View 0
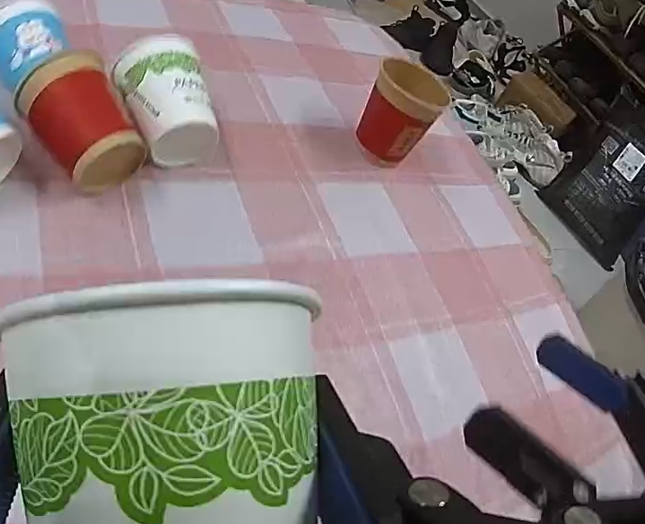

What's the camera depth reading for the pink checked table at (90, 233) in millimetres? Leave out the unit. 340
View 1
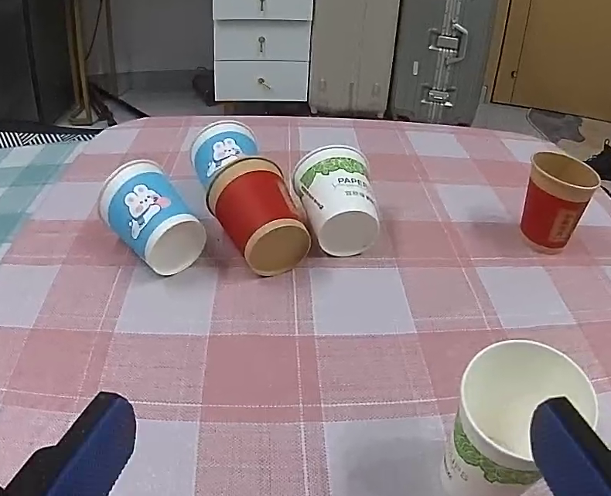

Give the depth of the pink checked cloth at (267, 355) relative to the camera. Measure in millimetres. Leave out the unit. 326
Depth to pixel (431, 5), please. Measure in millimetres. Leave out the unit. 1499
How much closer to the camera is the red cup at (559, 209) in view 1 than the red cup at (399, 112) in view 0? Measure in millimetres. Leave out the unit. 73
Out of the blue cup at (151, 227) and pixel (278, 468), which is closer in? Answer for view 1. pixel (278, 468)
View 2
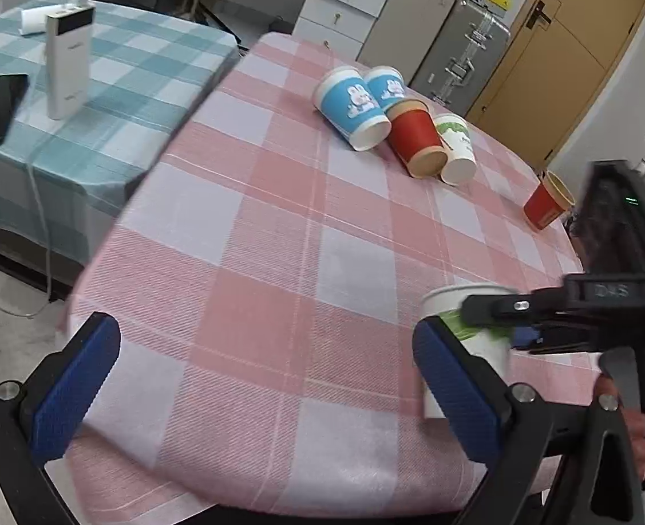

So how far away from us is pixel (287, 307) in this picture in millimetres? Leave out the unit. 244
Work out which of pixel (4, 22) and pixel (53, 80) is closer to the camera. pixel (53, 80)
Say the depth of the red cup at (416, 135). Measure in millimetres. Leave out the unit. 402
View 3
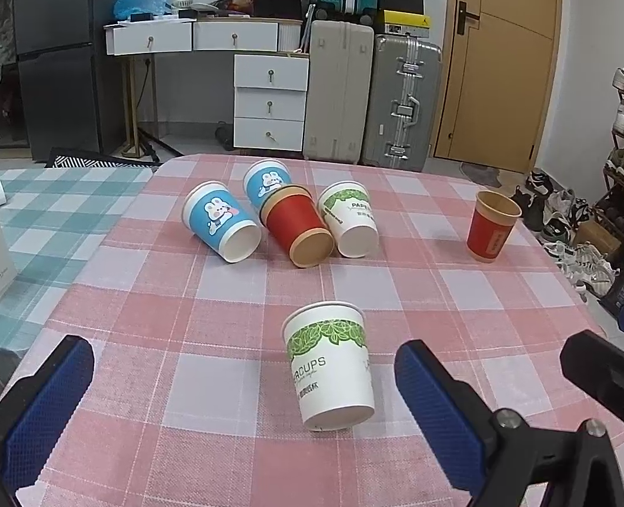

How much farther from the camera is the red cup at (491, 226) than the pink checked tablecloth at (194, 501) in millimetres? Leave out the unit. 264
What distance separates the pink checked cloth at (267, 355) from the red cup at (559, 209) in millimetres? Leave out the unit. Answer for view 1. 297
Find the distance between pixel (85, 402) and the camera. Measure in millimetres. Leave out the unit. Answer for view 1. 281
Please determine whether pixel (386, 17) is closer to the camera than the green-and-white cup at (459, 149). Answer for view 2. No.
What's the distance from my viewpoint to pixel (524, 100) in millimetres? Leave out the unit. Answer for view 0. 1788
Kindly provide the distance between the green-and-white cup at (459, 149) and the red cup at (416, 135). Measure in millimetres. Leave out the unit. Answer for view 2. 75
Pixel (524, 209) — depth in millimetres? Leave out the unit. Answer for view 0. 1594
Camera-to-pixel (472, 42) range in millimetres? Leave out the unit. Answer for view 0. 2210
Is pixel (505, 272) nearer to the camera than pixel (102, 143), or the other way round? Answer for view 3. pixel (505, 272)
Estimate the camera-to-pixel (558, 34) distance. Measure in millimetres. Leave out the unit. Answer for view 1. 2047
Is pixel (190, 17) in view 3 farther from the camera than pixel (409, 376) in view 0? Yes.
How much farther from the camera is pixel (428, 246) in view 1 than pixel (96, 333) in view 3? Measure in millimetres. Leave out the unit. 137
